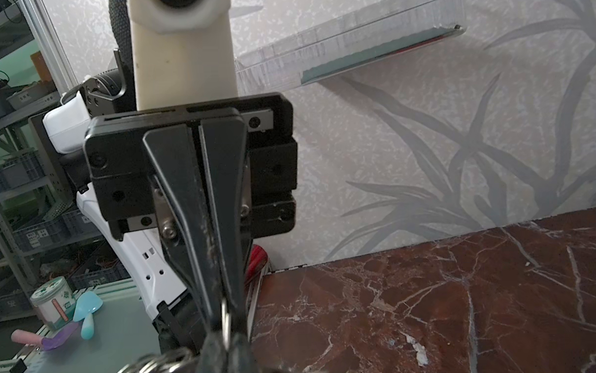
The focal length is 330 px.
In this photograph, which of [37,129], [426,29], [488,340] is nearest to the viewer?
[37,129]

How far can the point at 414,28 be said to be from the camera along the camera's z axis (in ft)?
1.689

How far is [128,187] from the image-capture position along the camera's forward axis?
150 mm

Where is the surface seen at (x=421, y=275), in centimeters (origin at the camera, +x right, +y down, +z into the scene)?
(18.5, 12.8, 60.4)

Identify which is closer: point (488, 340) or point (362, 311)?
point (488, 340)

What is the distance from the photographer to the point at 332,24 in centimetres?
61.1

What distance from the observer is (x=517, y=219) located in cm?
74.5

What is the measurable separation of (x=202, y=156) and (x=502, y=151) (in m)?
0.688

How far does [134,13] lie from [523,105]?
714 millimetres

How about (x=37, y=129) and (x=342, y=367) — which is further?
(x=342, y=367)

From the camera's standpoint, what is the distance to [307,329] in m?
0.555

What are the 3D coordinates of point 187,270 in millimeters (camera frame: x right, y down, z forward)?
(-46, 32, 131)

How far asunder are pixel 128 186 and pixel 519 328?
499 mm

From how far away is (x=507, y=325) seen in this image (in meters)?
0.493

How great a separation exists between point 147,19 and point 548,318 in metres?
0.549

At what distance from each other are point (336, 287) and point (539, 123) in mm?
441

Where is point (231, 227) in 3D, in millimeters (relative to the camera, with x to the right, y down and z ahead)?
(-23, 13, 112)

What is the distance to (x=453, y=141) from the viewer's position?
69.6 centimetres

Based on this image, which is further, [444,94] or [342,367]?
[444,94]

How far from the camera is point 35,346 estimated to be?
2.206 ft

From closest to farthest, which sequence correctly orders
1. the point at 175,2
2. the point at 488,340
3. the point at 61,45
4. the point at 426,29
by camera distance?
1. the point at 175,2
2. the point at 488,340
3. the point at 426,29
4. the point at 61,45

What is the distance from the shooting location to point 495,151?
0.701 meters

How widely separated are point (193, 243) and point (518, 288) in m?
0.546
